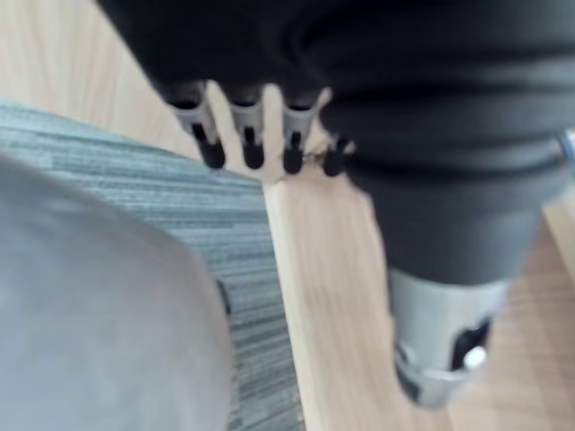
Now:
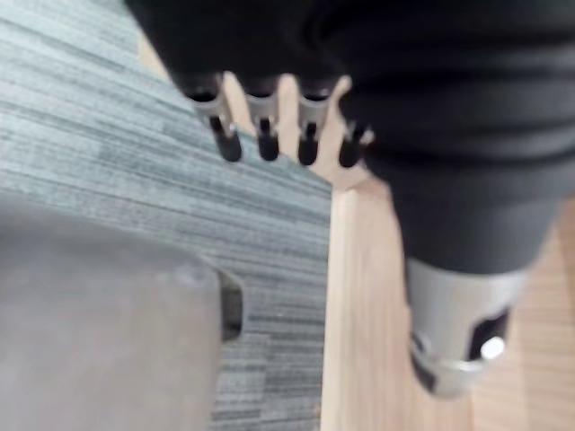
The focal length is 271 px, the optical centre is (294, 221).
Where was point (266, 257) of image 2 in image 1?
[210, 270]
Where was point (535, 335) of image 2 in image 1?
hidden
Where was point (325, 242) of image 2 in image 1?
[267, 238]
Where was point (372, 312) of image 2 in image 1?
[325, 291]
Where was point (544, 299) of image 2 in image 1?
hidden
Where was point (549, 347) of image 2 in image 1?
hidden
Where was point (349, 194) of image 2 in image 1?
[279, 185]
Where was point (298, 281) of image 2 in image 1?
[249, 283]
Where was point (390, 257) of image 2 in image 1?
[331, 235]
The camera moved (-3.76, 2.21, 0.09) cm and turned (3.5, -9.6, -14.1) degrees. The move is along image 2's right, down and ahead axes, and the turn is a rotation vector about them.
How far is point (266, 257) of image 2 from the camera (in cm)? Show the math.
Match in image 1: (210, 270)
Lens distortion: small
Without the rotation = (210, 270) rotated by (-3.5, 9.6, 14.1) degrees = (246, 269)
Parallax in x = 246 - 266 = -20 px
Pixels from centre = 246 - 294 = -48 px
Depth = (focal length × move right - pixels from centre × move ahead) / parallax = (271 × (-3.76) - (-48) × 0.09) / (-20) = (-1018.96 - (-4.32)) / (-20) = -1014.64 / (-20) = 50.7 cm
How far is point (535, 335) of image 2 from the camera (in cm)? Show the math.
Match in image 1: hidden, so can't triangulate
Estimated depth ≈ 49.5 cm
